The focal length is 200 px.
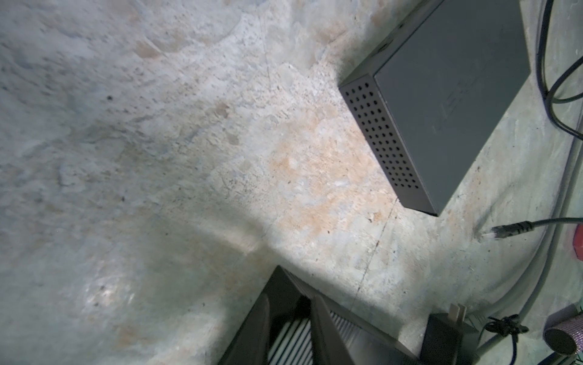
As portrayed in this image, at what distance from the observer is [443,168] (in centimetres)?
13.4

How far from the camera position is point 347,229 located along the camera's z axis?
0.14 metres

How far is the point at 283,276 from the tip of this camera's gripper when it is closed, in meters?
0.02

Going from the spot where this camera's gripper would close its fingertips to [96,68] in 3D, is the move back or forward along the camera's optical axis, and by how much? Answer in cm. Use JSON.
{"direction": "back", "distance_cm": 1.7}

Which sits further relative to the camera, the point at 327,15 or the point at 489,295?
the point at 489,295

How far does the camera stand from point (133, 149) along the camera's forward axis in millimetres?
84

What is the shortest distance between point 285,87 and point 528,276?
38.8 cm

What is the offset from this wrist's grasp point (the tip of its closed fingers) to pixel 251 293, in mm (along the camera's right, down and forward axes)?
(-19, 4, 18)

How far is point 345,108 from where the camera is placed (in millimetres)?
127

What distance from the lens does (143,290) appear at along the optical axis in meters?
0.09

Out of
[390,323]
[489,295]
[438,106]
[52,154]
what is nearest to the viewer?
[52,154]

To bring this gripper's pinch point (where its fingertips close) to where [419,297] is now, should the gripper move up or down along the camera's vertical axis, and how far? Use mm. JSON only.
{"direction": "down", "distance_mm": 40}

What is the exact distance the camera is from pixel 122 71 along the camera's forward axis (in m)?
0.08

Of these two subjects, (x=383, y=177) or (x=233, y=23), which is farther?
(x=383, y=177)

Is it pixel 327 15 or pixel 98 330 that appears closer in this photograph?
pixel 98 330

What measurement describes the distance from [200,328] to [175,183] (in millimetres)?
69

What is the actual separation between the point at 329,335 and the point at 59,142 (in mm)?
115

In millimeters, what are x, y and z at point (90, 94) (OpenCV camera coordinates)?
(-74, -33, 77)

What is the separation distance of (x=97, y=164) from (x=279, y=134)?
0.08m

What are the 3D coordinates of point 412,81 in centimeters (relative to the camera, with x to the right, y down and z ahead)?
(6.9, -5.5, 11.3)

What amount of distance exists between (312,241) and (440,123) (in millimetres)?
106

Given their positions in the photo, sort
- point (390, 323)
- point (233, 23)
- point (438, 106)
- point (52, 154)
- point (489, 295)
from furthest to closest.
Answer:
point (489, 295), point (390, 323), point (438, 106), point (233, 23), point (52, 154)

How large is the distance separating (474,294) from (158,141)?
32.2cm

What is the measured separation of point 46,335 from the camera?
3.07 inches

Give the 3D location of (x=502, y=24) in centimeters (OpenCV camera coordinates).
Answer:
(15.4, -10.9, 14.6)

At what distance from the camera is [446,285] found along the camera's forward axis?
19.8 centimetres

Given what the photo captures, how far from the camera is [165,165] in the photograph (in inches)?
3.51
